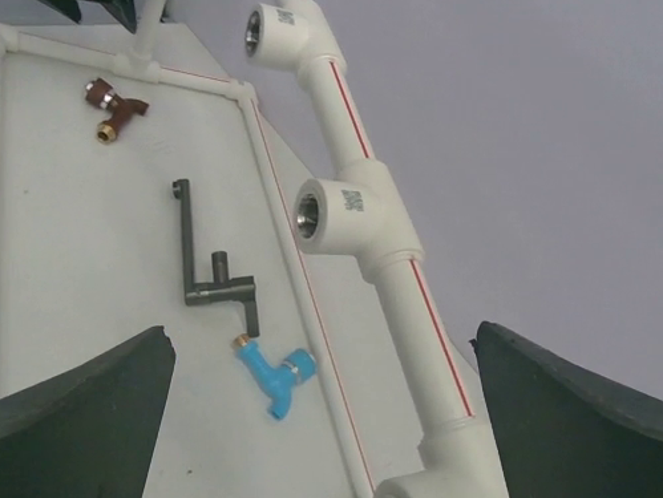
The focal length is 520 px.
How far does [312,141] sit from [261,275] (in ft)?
0.928

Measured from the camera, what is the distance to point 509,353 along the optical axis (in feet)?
0.411

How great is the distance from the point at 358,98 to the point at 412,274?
0.605 meters

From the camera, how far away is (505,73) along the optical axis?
654 mm

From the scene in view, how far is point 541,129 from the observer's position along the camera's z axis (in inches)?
25.49

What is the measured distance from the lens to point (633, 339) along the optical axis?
2.130 ft

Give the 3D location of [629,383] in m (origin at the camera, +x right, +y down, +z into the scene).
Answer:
(0.391, 0.176, 0.668)

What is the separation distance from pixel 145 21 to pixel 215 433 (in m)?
0.586

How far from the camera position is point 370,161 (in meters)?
0.278

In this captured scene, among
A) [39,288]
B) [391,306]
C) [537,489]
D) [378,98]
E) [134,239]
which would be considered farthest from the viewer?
[378,98]

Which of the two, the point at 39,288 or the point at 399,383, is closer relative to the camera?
the point at 39,288

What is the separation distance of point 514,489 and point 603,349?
646 millimetres

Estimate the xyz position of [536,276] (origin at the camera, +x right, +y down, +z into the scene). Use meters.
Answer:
(0.280, 0.039, 0.708)

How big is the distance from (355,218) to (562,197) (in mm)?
495

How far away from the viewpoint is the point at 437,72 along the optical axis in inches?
28.01

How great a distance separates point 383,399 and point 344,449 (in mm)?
101

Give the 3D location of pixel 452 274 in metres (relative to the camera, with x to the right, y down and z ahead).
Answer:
(0.185, 0.039, 0.793)

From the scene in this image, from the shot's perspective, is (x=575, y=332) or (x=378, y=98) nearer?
(x=575, y=332)

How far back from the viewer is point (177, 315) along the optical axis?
617mm

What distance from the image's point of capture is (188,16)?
3.206 feet

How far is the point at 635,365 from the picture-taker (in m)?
0.657

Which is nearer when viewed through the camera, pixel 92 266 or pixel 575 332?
pixel 92 266

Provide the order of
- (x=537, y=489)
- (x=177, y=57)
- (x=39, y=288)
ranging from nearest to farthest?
(x=537, y=489), (x=39, y=288), (x=177, y=57)
